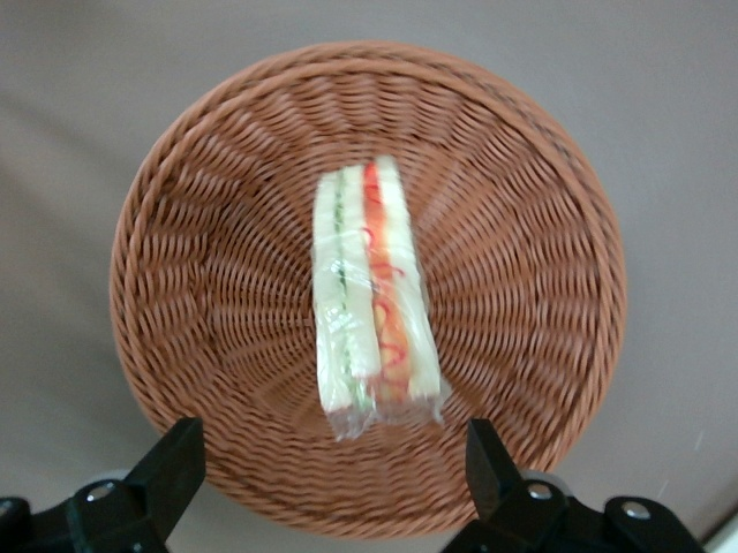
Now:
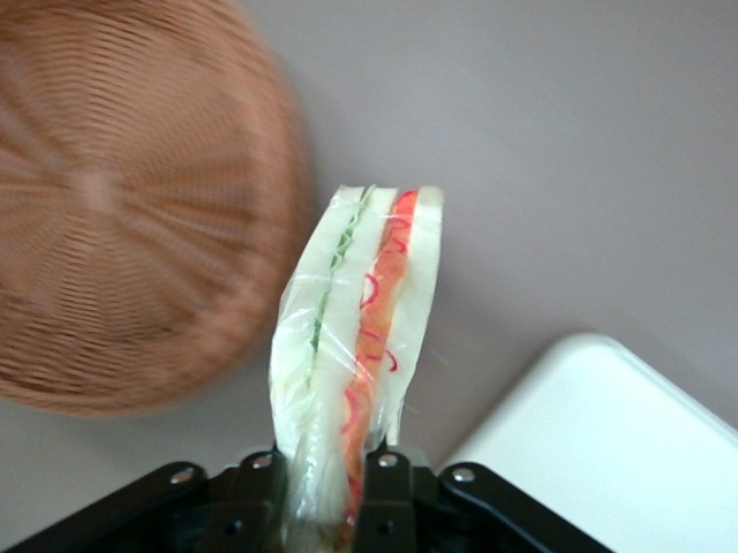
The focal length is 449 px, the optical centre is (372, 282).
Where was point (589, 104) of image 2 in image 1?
out of view
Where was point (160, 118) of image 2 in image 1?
[438, 233]
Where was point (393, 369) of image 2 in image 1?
moved
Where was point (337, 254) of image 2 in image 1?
moved
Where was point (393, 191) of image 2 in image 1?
moved
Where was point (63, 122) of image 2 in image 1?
hidden
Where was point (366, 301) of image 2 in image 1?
moved
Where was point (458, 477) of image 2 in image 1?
on the gripper
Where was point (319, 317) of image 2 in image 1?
moved
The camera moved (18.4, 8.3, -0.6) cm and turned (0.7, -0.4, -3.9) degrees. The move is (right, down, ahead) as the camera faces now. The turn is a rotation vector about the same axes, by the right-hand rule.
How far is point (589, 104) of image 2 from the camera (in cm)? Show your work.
Same point in image 1: out of view, so can't triangulate
Estimated depth ≈ 28.0 cm
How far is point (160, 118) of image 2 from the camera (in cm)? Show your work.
Same point in image 1: (438, 233)
Lens distortion: small
With the camera's turn undone = (438, 233) rotated by (-0.7, 0.4, 3.9) degrees = (444, 243)
Disparity in x = 444 - 160 = 284 px
Pixels from centre = 444 - 372 = 72 px
Depth = (focal length · move right - pixels from centre · move ahead) / disparity = (449 · 18.4 - 72 · (-0.6)) / 284 = (8261.6 - (-43.2)) / 284 = 8304.8 / 284 = 29.2 cm
